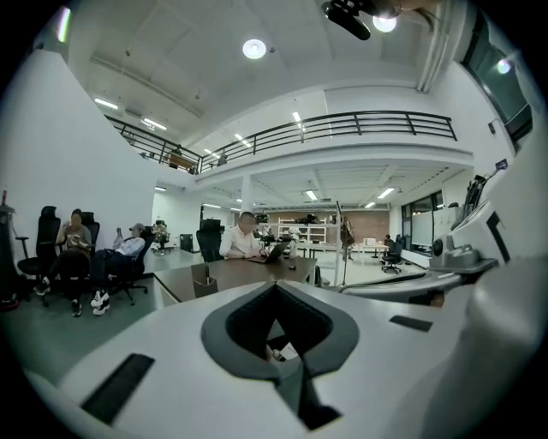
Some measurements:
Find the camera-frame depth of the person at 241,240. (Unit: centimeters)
150.2
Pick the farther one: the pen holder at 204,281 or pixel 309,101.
pixel 309,101
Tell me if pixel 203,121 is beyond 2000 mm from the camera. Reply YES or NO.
YES.
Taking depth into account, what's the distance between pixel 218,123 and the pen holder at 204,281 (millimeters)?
5508
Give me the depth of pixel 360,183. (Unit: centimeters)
349.0
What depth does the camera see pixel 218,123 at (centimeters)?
399.5
